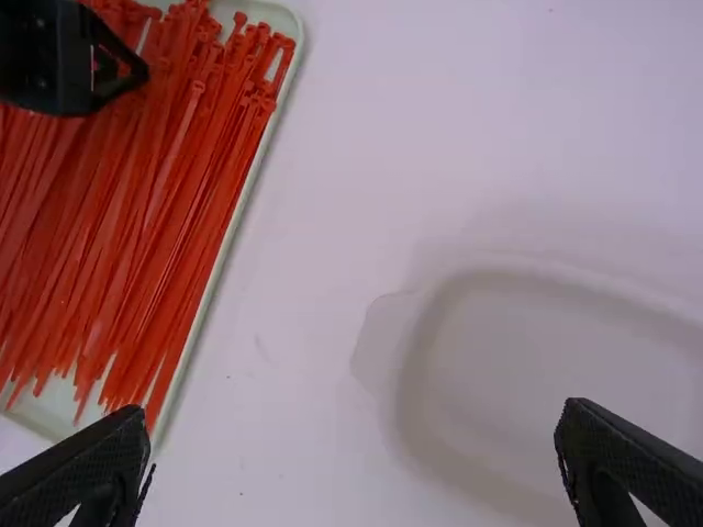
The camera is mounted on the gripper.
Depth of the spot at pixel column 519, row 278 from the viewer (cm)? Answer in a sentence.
Measured from the camera, the spot at pixel column 519, row 278 is 25.2 centimetres away.
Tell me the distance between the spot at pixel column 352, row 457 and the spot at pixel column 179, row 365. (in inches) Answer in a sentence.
Going straight from the spot at pixel column 352, row 457 to the spot at pixel column 179, row 365 covers 5.6 inches.
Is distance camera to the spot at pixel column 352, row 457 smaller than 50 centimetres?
Yes.
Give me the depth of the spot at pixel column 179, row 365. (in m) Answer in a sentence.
The spot at pixel column 179, row 365 sits 0.316 metres from the camera.
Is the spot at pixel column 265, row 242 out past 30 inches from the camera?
No.
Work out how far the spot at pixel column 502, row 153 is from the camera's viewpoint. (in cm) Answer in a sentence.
The spot at pixel column 502, row 153 appears at a camera distance of 29.1 centimetres.
